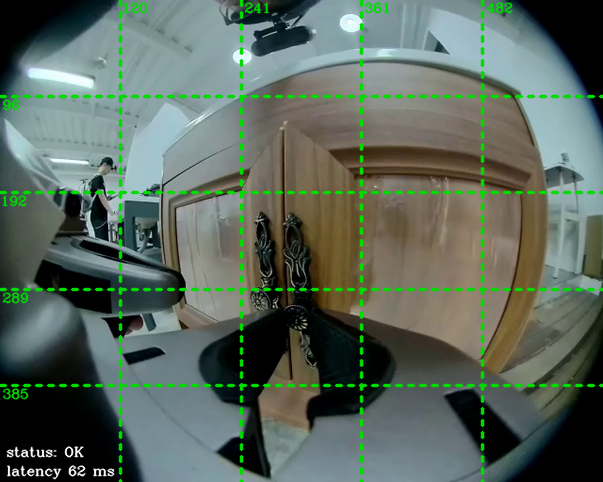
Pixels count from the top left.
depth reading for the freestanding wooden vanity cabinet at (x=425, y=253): 4 inches.
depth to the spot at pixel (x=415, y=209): 4 inches.
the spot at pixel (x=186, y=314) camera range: 8 inches.
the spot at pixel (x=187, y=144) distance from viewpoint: 7 inches.
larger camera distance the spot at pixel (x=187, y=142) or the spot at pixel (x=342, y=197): The spot at pixel (x=187, y=142).
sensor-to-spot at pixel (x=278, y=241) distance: 5 inches.
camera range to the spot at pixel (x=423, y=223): 4 inches.
